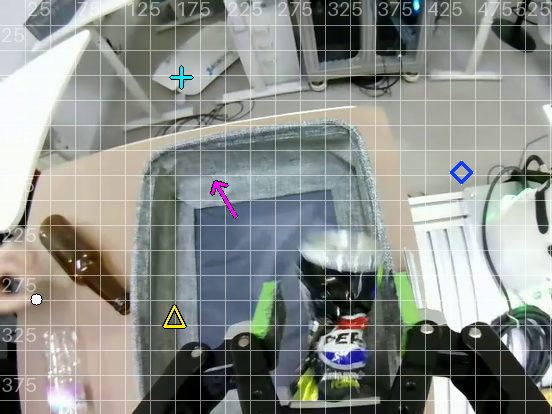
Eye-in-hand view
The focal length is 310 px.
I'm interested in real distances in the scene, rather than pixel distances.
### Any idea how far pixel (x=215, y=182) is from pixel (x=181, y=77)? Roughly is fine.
1508mm

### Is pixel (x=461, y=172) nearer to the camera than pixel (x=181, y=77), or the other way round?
Pixel (x=461, y=172)

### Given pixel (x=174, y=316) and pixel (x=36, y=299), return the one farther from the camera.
Pixel (x=36, y=299)

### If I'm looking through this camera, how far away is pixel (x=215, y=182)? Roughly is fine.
354mm

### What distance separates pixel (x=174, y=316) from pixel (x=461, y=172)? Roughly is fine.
1301mm

